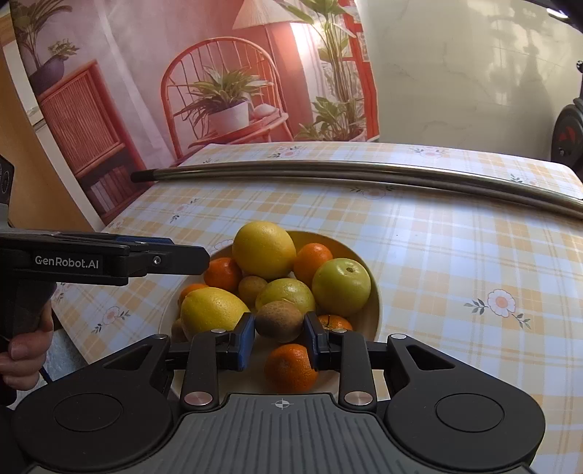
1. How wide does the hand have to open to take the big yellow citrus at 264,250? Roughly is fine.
6 cm
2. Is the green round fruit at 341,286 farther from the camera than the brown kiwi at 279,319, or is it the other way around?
the green round fruit
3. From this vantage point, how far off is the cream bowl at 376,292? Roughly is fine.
20 cm
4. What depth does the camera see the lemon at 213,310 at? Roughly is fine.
20 cm
